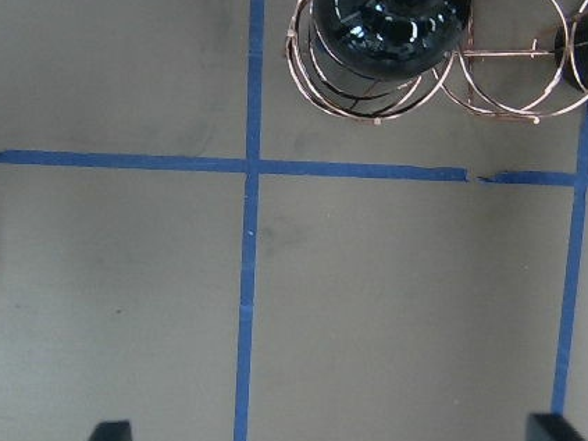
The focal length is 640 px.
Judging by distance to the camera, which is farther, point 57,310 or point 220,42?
point 57,310

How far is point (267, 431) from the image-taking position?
48.8cm

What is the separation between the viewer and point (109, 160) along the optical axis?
0.447m

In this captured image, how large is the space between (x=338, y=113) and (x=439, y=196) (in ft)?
0.394

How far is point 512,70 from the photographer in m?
0.448

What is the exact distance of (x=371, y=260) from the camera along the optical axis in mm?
468

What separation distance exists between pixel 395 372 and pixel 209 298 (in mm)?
148

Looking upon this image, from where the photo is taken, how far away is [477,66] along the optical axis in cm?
44.7

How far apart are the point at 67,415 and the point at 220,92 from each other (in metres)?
0.263

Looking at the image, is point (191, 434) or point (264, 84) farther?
point (191, 434)

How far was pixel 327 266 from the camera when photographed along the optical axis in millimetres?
467

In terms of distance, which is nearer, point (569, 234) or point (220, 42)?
point (220, 42)

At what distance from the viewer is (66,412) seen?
1.570 ft

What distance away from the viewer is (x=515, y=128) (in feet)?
1.496

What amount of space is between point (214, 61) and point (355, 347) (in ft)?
0.752

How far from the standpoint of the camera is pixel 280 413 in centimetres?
48.6

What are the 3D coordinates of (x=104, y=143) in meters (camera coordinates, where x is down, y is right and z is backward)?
(-0.054, -0.132, -0.445)

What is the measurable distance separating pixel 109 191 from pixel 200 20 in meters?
0.135

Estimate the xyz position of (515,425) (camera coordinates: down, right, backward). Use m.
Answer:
(0.154, 0.167, -0.495)

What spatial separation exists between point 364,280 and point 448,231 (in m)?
0.070

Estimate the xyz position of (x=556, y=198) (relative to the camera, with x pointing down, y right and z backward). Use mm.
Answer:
(-16, 189, -466)
